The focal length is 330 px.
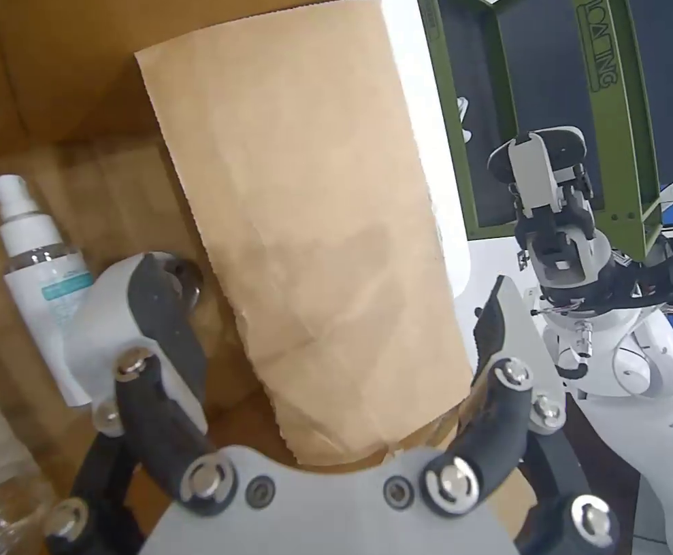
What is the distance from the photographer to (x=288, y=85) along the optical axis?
150mm

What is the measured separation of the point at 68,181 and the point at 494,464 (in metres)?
0.263

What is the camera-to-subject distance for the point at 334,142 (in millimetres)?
161

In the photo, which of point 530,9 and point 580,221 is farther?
point 530,9

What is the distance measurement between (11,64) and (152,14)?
0.058m

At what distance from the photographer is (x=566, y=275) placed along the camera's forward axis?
0.794ft

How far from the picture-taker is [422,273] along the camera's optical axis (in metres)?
0.188

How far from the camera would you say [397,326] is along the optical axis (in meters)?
0.185

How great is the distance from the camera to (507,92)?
94.8 cm

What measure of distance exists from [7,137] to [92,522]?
207mm

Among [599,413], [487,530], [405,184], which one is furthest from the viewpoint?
[599,413]

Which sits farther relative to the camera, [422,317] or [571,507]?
[422,317]

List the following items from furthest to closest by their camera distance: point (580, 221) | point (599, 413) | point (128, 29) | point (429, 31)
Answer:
point (429, 31) → point (599, 413) → point (580, 221) → point (128, 29)

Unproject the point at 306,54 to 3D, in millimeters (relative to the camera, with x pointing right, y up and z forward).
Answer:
(-14, 107, 149)

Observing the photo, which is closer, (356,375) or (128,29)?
(128,29)

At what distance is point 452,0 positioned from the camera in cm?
79.5

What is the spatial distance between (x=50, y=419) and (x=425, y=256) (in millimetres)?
250

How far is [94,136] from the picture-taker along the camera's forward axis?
20.4cm

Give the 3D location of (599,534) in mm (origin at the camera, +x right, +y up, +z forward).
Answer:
(51, -50, 59)

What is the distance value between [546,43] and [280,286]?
1155mm

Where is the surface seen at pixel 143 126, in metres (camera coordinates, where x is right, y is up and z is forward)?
(-0.135, 0.105, 0.216)

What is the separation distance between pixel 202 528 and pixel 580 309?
31.2 cm

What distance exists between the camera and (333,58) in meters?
0.153
